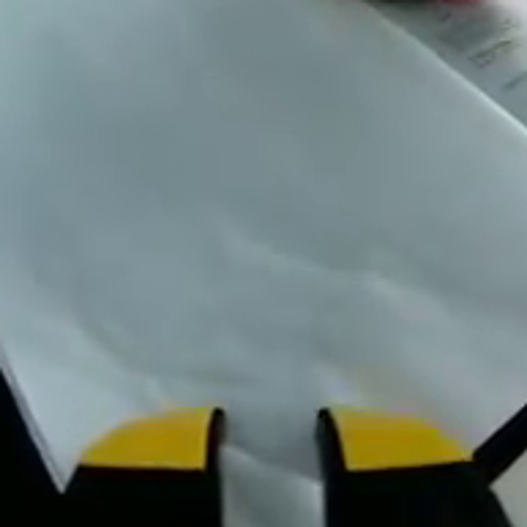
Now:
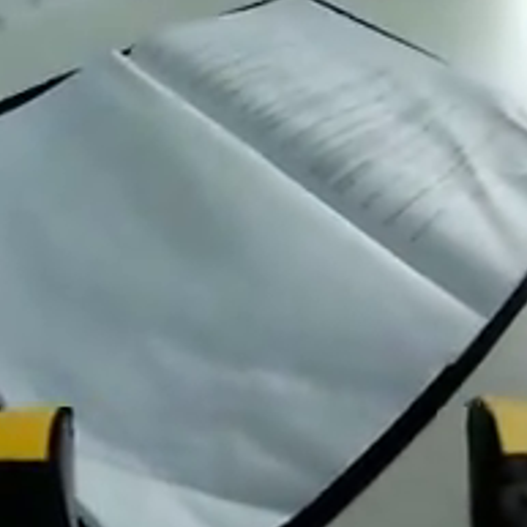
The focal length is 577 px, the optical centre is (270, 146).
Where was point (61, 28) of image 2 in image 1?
out of view
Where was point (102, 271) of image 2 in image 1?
[156, 119]
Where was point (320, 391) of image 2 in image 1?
[456, 316]
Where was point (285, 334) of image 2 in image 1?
[408, 228]
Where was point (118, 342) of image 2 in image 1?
[164, 211]
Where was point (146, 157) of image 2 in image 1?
[232, 0]
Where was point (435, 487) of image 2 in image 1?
out of view
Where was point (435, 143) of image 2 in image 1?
out of view
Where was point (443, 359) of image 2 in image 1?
out of view
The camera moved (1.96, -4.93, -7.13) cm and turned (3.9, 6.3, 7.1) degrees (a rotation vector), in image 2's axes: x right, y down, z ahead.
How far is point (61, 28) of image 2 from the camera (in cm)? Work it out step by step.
Match in image 1: out of view, so can't triangulate
Depth ≈ 45.0 cm
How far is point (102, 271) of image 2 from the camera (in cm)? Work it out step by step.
Match in image 1: (156, 119)
Lens distortion: too large to triangulate
Depth ≈ 26.1 cm
